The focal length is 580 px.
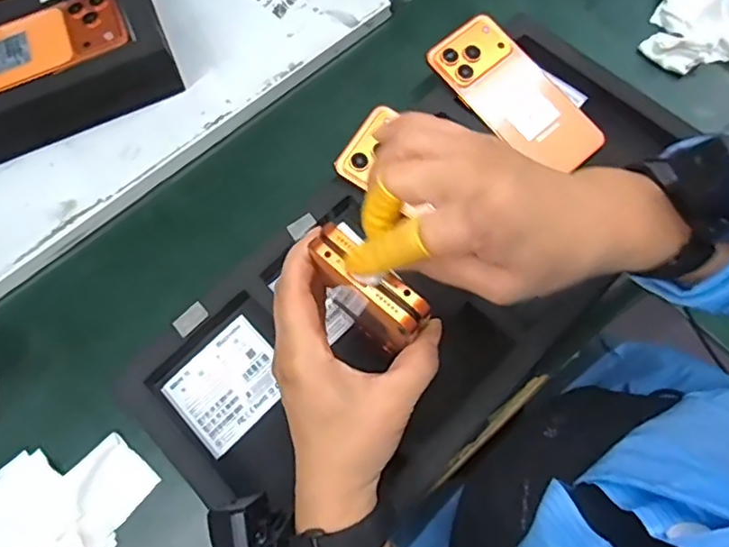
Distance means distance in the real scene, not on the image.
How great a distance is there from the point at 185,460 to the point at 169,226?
0.630ft

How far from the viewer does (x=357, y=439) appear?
32.1 cm

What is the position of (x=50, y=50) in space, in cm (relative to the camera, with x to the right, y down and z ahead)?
(-27.6, -19.7, 49.6)

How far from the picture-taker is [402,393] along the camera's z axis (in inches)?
12.90

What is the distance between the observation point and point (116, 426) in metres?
0.462

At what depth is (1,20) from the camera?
0.520 meters

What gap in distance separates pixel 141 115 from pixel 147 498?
0.331 metres

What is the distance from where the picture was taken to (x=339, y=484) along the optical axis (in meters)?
0.324

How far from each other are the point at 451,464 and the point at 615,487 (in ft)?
0.487

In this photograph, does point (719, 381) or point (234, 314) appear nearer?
point (234, 314)

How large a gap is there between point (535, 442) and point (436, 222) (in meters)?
0.257

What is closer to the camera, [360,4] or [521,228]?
[521,228]

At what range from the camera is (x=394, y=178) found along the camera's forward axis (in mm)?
277

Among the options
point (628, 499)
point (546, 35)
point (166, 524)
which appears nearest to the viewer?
point (628, 499)

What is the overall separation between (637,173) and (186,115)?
39.4cm

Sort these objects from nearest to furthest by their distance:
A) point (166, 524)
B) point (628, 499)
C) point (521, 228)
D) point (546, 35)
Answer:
point (521, 228)
point (628, 499)
point (166, 524)
point (546, 35)

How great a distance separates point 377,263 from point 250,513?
0.171 meters

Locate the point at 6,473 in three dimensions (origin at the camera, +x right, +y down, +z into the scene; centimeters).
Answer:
(-27.2, 15.0, 45.7)

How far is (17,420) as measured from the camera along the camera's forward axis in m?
0.473

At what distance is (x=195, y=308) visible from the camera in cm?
45.6

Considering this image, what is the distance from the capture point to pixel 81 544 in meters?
0.431

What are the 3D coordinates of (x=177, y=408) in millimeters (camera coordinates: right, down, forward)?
(-143, 102, 454)

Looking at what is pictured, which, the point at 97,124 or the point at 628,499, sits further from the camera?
the point at 97,124
